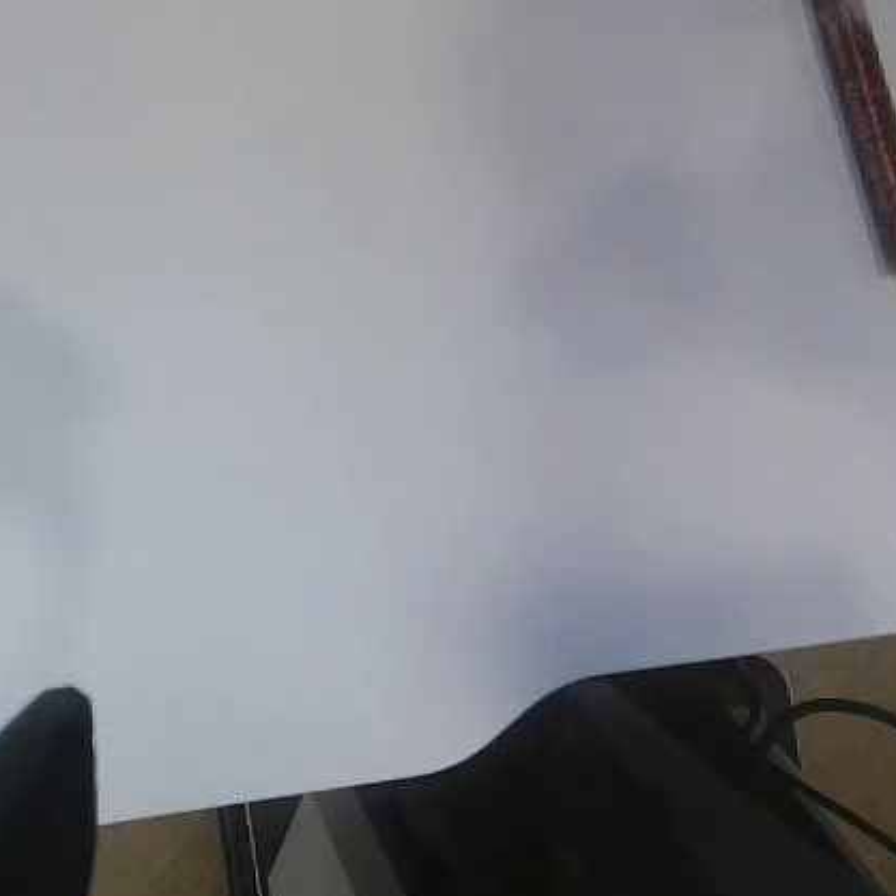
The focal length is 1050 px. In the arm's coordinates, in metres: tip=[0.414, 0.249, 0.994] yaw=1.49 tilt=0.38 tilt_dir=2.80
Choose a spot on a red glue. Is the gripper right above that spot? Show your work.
Red glue: at (873, 129)
Where the gripper would land: (240, 575)
Gap right in the picture ≈ 0.211 m
Gap up in the picture ≈ 0.152 m
Picture right, in the arm's axes = (cos(yaw), sin(yaw)) = (cos(1.49), sin(1.49)) = (0.081, 0.997)
Picture up, in the arm's axes = (-sin(yaw), cos(yaw)) = (-0.997, 0.081)
Move = gap right * picture right + gap up * picture up = 0.211 * (0.081, 0.997) + 0.152 * (-0.997, 0.081) = (-0.134, 0.223) m
New position = tip + move = (0.414, 0.249) + (-0.134, 0.223) = (0.280, 0.472) m
Length of the move = sqrt((-0.134)^2 + 0.223^2) = 0.260 m
Lined up (within 0.02 m)? 0.260 >= 0.02, so no
